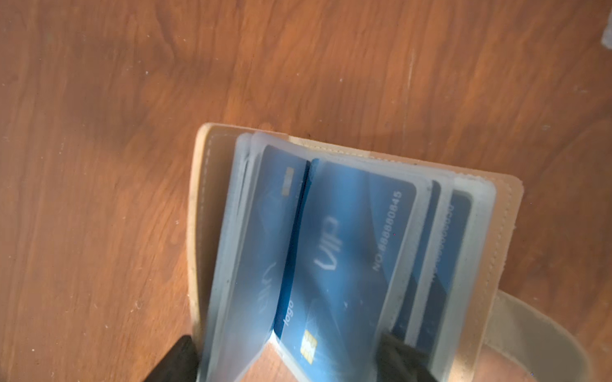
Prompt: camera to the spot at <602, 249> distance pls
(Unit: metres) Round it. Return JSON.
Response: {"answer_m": 0.11}

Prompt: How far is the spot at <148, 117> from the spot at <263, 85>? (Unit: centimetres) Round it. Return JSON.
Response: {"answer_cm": 9}

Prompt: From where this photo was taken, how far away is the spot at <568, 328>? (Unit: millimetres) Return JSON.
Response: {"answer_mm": 110}

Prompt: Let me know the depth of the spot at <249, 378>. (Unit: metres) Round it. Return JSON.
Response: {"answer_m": 0.15}

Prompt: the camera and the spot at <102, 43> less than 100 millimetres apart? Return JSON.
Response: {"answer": false}

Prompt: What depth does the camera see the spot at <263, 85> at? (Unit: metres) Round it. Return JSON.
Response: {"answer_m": 0.15}

